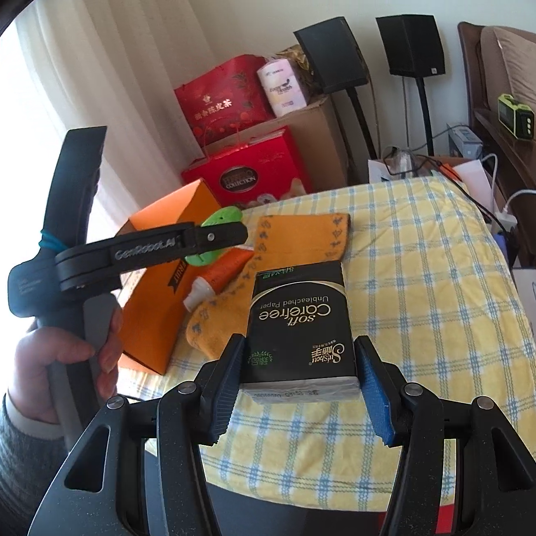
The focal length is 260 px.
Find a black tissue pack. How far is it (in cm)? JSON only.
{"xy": [300, 350], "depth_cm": 10.6}
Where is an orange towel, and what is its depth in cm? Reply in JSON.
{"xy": [286, 240], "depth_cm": 32.1}
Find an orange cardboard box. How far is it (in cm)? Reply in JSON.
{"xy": [153, 309], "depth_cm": 25.8}
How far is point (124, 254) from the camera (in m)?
0.104
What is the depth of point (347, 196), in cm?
37.0
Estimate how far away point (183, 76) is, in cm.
56.5
